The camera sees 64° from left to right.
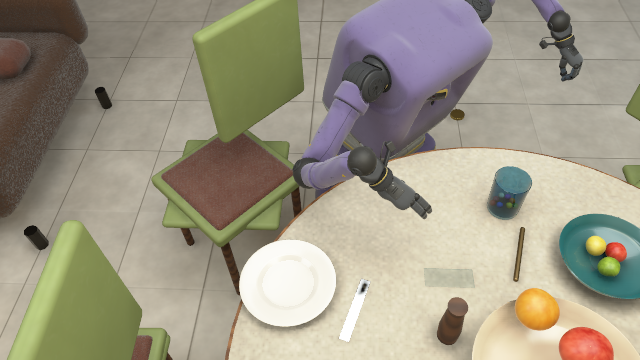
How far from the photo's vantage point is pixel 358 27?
1.536 m

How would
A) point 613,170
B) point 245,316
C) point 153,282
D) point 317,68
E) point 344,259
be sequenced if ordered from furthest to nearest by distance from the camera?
1. point 317,68
2. point 613,170
3. point 153,282
4. point 344,259
5. point 245,316

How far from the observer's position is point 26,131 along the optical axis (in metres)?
2.255

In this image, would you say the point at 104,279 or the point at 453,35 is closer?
the point at 104,279

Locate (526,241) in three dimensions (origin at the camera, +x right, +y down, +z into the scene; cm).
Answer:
(58.1, 17.3, 145.2)

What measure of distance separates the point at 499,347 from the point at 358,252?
1.423 ft

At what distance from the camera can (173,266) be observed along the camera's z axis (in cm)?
230.4

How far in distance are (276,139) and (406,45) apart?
53.99 inches

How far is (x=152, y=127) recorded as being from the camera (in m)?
2.876

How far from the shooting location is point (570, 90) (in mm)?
2938

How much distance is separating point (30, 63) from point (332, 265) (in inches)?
74.98

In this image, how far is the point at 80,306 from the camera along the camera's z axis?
1084mm

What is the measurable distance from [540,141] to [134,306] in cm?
218.1

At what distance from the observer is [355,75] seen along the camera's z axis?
1477 millimetres

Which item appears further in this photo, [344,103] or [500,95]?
[500,95]

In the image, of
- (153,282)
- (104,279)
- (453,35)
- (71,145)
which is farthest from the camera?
(71,145)

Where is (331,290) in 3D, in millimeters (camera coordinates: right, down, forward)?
(30, 291, 1360)

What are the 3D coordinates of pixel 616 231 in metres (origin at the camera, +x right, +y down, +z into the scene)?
(0.826, 0.143, 1.438)

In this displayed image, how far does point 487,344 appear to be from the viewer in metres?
1.231

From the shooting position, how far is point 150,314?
2161 mm

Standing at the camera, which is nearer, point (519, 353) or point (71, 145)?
point (519, 353)

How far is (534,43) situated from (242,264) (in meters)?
2.281

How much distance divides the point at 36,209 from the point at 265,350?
1.800 metres
